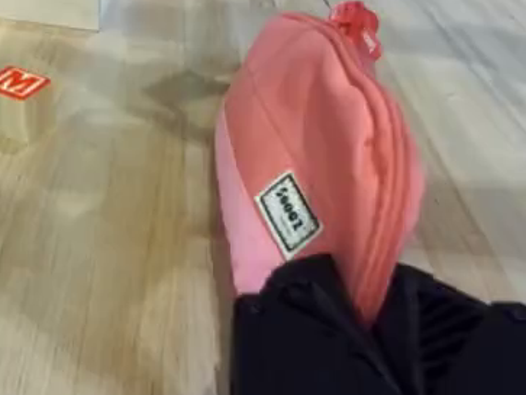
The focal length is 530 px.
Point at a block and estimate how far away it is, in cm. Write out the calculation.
Pixel: (16, 89)
Opposite edges: (16, 68), (22, 142)
Size in pixels = √((22 − 16)² + (142 − 68)²) = 74 px
Physical size ≈ 4.5 cm
Distance from the camera = focal length × physical size ÷ size in pixels = 530 × 4.5 ÷ 74 = 32.2 cm
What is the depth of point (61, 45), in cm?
41.1
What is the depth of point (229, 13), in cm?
50.3
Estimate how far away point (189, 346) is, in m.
0.235
